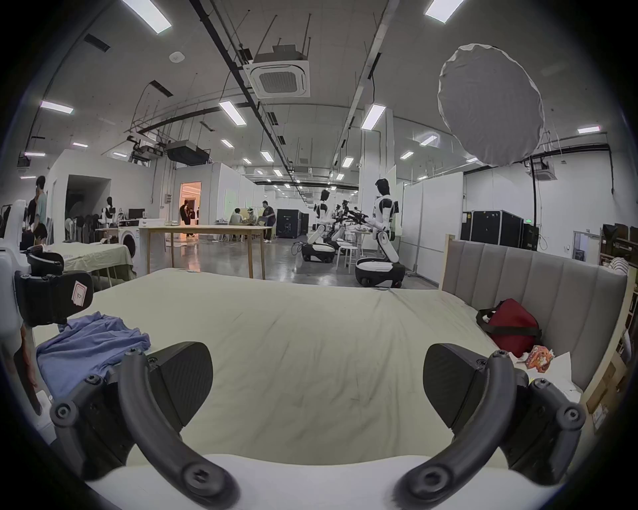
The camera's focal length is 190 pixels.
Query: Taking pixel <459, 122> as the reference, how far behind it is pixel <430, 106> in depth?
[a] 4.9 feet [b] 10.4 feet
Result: [b]
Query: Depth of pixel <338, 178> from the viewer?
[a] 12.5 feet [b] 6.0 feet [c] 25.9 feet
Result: [c]
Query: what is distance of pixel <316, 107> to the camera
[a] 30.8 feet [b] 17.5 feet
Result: [b]
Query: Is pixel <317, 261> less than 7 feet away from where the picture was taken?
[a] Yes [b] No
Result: [b]
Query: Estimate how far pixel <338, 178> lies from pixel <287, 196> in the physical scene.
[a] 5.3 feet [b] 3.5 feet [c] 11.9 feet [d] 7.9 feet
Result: [d]
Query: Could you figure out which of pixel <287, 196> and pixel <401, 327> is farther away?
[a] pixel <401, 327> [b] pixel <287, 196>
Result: [b]
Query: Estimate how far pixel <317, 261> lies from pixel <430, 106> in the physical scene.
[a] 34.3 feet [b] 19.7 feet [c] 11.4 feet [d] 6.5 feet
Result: [b]
